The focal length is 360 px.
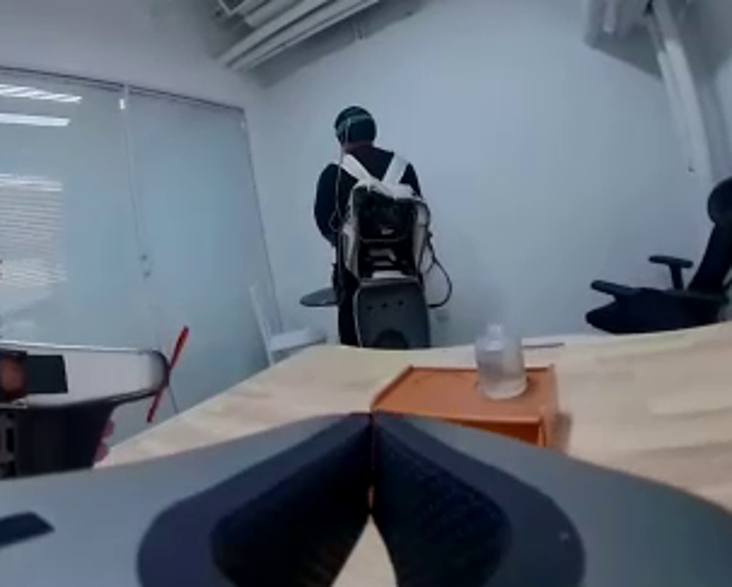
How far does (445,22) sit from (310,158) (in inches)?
56.34

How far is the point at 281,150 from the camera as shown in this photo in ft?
9.279

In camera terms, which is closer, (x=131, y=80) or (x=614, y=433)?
(x=614, y=433)

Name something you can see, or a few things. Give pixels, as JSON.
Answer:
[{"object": "backpack", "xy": [375, 247]}]

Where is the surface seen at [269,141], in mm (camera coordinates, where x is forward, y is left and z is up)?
(2875, 836, 1282)

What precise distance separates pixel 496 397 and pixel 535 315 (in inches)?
75.85

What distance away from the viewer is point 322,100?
102.27 inches

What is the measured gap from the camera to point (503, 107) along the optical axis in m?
2.000

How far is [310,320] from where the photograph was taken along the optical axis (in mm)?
2990

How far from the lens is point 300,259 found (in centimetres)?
291.3

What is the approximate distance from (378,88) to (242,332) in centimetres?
209.9

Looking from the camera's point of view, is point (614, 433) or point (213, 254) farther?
point (213, 254)

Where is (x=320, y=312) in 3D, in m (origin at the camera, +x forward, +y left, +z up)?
(2.927, 0.367, -0.159)

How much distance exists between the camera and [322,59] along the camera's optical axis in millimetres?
2540

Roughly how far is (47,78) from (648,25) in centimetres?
342.3

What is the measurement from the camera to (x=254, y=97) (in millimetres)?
2834

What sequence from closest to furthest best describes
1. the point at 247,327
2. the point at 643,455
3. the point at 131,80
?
1. the point at 643,455
2. the point at 131,80
3. the point at 247,327

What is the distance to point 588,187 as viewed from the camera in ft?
6.116
